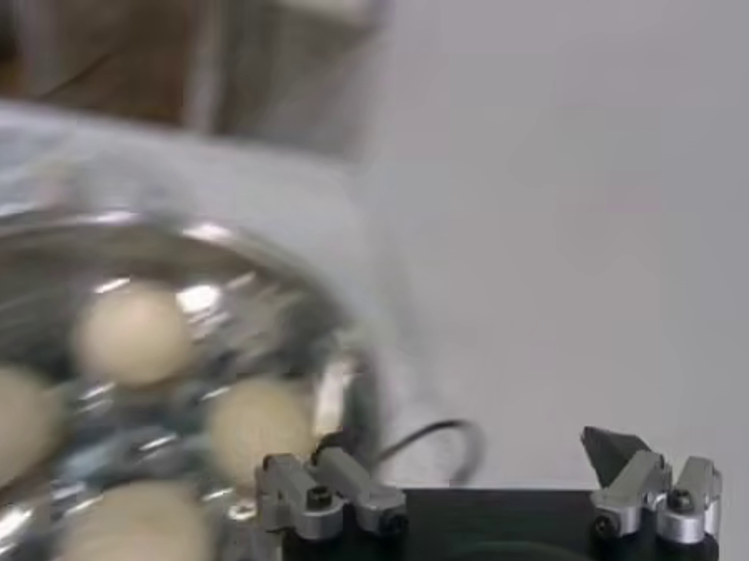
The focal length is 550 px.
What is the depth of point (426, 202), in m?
0.717
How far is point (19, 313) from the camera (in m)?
0.362
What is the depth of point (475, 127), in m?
0.627
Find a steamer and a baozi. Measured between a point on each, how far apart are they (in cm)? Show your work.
Steamer: pixel (19, 233), depth ≈ 34.2 cm
Baozi: pixel (133, 335), depth ≈ 35.9 cm
Gap across the image ≈ 9.1 cm
Depth gap = 35.9 − 34.2 = 1.7 cm
Total distance = √(gap across the image² + depth gap²) = √(9.1² + 1.7²) = 9.3 cm
